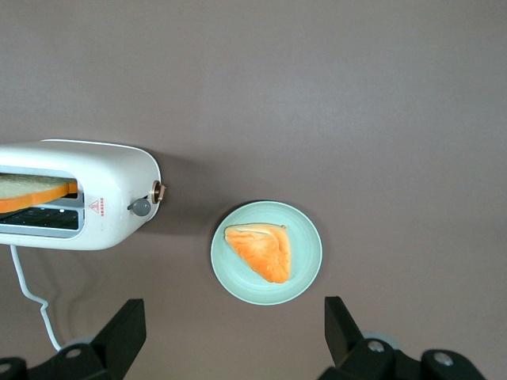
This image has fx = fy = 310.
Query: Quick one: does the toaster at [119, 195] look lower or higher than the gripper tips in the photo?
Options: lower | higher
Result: higher
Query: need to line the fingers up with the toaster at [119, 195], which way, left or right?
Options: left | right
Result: left
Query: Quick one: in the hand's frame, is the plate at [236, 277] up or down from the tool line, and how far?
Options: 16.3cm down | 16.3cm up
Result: 16.3cm down
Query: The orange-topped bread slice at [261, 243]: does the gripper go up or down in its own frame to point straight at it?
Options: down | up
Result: down
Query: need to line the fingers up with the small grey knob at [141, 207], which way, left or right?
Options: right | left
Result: left
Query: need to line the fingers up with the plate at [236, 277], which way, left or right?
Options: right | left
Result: left
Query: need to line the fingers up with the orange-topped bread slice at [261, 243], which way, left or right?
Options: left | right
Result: right
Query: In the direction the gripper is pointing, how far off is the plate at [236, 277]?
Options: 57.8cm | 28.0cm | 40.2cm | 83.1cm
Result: 40.2cm
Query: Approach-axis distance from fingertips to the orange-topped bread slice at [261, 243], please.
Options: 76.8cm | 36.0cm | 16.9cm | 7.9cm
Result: 36.0cm
